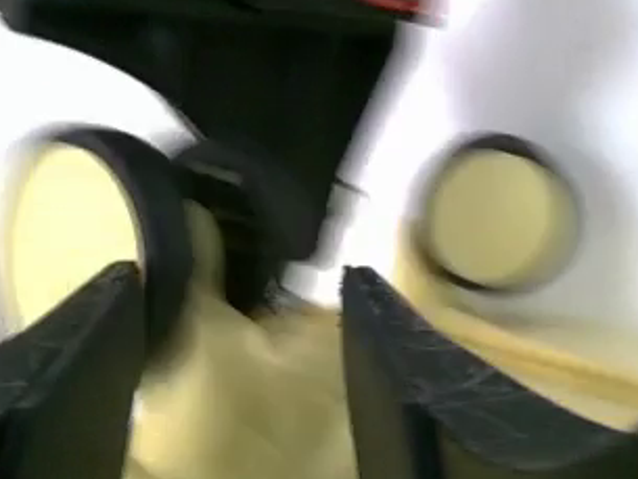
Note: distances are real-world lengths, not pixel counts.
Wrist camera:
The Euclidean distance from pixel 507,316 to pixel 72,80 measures 25 cm.
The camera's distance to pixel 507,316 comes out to 33 cm.
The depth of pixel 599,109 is 31 cm.
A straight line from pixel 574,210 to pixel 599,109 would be 4 cm long.
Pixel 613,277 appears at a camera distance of 32 cm.
